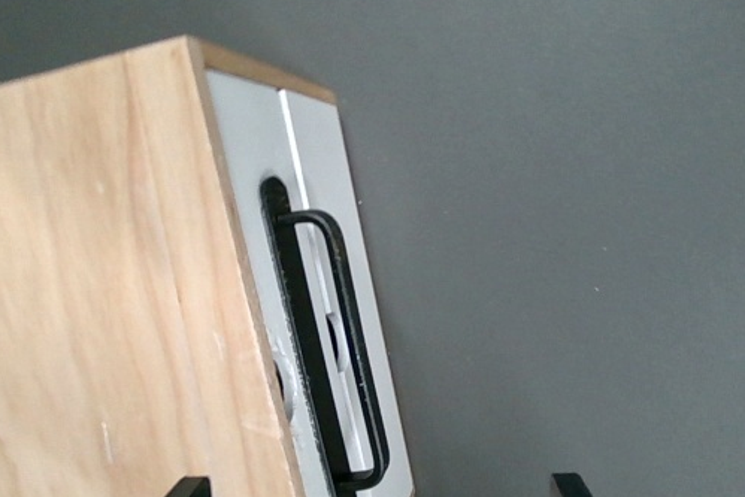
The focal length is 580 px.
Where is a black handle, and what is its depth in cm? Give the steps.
Pixel: (284, 220)
Opposite edges: (301, 211), (362, 488)
Span in pixels = sqrt((362 - 301)^2 + (488 - 211)^2) = 284 px
Physical span ≈ 16.2 cm
Distance = focal length * physical span / span in pixels = 580 * 16.2 / 284 = 33.1 cm
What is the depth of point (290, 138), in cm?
35.1
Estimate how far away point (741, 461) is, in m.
0.457
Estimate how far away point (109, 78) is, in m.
0.264
